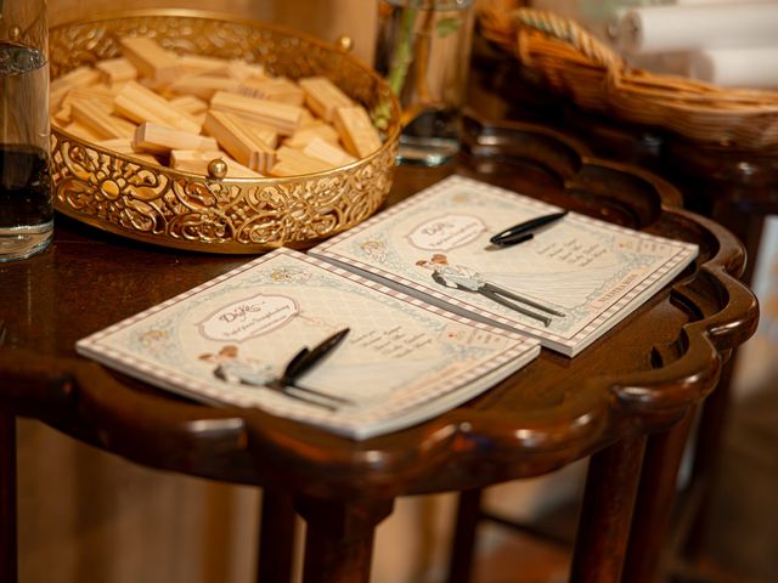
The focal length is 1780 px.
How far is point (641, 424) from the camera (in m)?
1.31
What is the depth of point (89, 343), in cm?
128.8
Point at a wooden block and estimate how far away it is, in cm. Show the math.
Pixel: (260, 111)
Edges: (212, 98), (299, 122)
Span in the image = sqrt((299 - 212)**2 + (122 - 98)**2) = 90 px
Physical span ~ 7.9 cm
Depth = focal length * physical span / span in the image = 1780 * 7.9 / 90 = 156.2 cm
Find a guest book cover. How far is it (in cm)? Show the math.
Pixel: (299, 315)
Edges: (80, 340), (536, 355)
Span in the image = sqrt((536 - 80)**2 + (355 - 340)**2) = 456 px
Physical span ~ 33.8 cm
Depth = focal length * physical span / span in the image = 1780 * 33.8 / 456 = 131.9 cm
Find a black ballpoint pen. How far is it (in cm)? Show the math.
Pixel: (524, 230)
Edges: (491, 243), (567, 211)
Span in the image = sqrt((567 - 491)**2 + (243 - 211)**2) = 82 px
Physical span ~ 7.0 cm
Depth = focal length * physical span / span in the image = 1780 * 7.0 / 82 = 152.0 cm
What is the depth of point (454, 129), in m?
1.71
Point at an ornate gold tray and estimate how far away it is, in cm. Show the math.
Pixel: (210, 197)
Edges: (52, 129), (393, 165)
Span in the image = sqrt((393 - 52)**2 + (165 - 129)**2) = 343 px
Physical span ~ 27.7 cm
Depth = focal length * physical span / span in the image = 1780 * 27.7 / 343 = 143.7 cm
